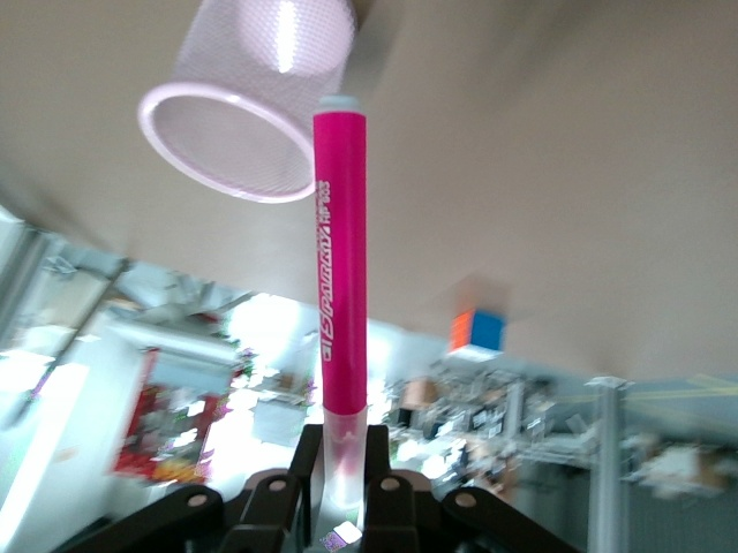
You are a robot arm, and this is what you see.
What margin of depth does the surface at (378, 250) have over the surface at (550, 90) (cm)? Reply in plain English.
26.9 cm.
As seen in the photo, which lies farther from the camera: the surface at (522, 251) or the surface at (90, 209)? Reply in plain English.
The surface at (90, 209) is farther.
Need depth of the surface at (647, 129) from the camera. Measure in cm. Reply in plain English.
Around 28.0 cm.
